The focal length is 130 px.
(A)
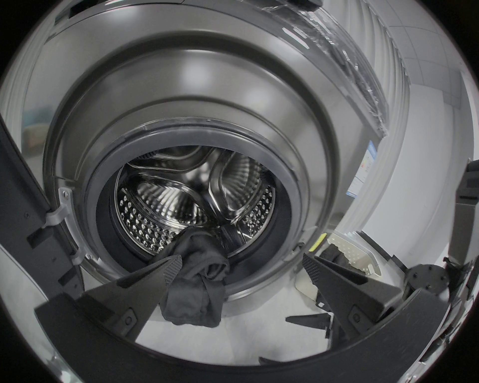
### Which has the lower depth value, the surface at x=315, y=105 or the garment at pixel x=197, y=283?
The surface at x=315, y=105

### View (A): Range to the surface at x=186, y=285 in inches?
8.8 inches

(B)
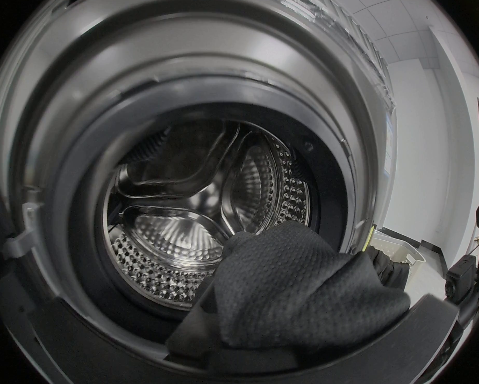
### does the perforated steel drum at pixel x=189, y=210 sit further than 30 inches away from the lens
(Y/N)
N

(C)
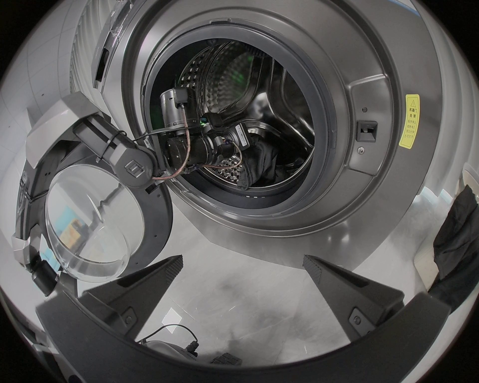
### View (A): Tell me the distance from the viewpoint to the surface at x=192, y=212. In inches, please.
18.8 inches

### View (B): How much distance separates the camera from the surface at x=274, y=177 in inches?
17.5 inches

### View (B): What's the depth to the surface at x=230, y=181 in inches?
14.7 inches

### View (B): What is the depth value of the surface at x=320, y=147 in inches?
4.1 inches

